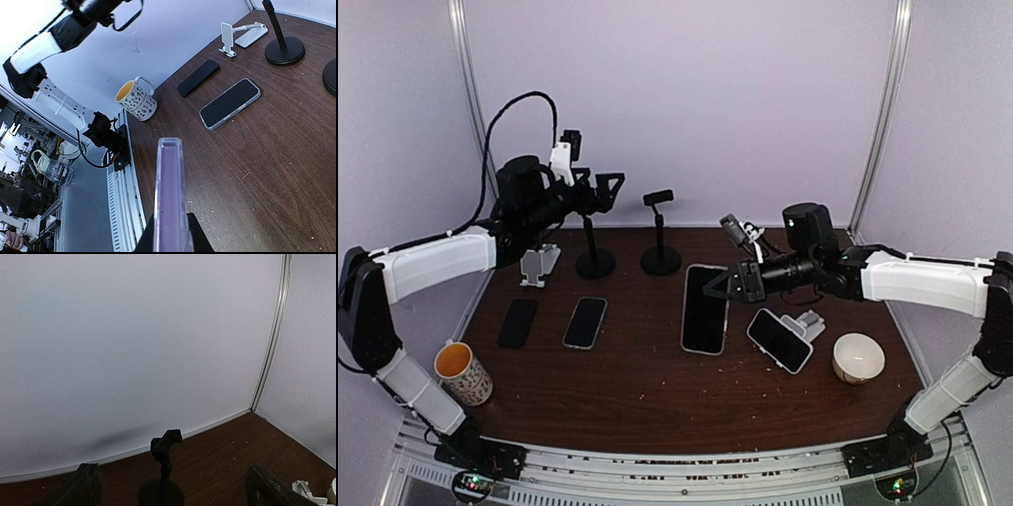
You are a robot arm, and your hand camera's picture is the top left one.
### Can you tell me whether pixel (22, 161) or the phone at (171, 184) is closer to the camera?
the phone at (171, 184)

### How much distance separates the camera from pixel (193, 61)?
24.6 inches

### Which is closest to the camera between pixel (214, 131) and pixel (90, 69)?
pixel (214, 131)

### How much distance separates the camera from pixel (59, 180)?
28.1 inches

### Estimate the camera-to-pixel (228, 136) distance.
14.3 inches

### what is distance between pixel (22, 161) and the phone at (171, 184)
160.0 inches

